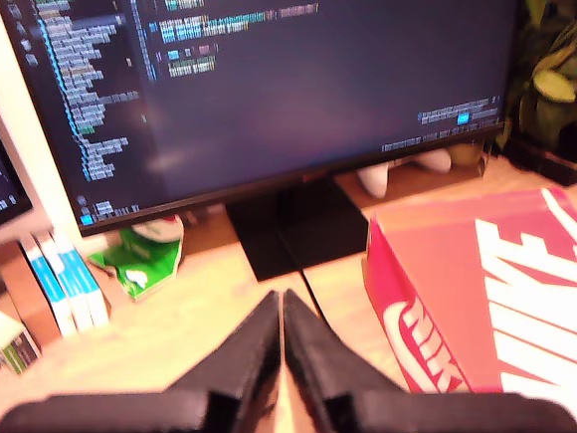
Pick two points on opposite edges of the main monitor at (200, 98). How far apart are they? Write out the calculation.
Physical span ≈ 55.1 cm
Edges: (31, 98), (503, 98)
Span in the image = 503 - 31 = 472 px
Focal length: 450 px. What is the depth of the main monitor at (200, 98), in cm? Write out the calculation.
Depth = focal length · physical span / span in the image = 450 · 55.1 / 472 = 52.5 cm
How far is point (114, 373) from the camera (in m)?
0.486
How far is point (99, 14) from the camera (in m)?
0.409
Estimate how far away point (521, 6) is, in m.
0.529
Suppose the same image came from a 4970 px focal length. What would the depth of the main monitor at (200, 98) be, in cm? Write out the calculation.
Depth = focal length · physical span / span in the image = 4970 · 55.1 / 472 = 580.2 cm
